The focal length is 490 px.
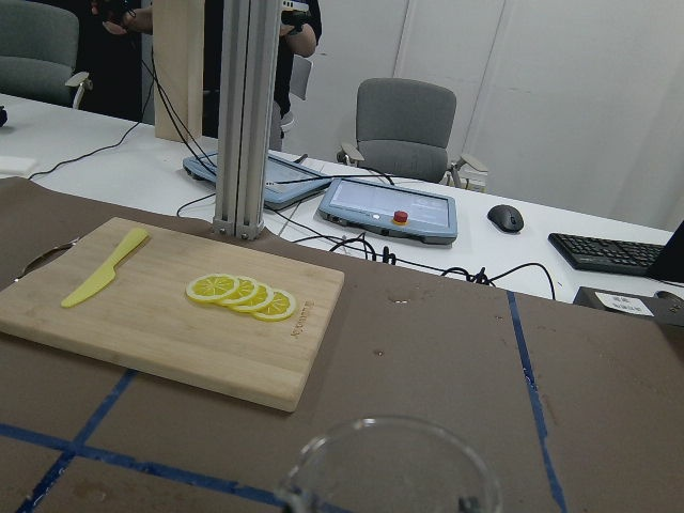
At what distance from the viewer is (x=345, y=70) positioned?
2.42 m

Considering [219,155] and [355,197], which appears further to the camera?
[355,197]

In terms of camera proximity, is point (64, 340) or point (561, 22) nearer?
point (64, 340)

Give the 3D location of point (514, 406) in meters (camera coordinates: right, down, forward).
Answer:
(0.177, 0.157, 0.510)

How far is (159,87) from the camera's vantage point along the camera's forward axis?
1.26 meters

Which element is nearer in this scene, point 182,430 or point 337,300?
point 182,430

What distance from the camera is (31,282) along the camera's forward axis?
1.735ft

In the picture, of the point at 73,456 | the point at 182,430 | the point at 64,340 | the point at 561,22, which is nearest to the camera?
the point at 73,456

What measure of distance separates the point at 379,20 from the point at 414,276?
6.388 feet

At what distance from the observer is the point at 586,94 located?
2.32 m

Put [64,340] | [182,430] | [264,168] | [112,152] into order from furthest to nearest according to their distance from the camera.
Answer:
[112,152] → [264,168] → [64,340] → [182,430]

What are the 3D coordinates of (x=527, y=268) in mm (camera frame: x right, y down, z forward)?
(373, 28, 1002)

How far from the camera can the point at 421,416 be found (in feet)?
1.57

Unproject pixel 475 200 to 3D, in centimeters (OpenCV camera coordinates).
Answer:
(34.5, -14.3, 129.4)

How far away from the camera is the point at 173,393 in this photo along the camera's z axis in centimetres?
45.2

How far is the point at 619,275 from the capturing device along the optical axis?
1.04 metres

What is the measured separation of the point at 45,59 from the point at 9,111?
1.22 meters

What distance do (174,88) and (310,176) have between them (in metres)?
0.44

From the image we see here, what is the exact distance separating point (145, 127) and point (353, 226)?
2.417 feet

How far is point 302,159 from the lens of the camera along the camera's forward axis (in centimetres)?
131.7

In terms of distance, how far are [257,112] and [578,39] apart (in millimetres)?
2135

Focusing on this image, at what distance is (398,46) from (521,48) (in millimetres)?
563

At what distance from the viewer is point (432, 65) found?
235.6cm
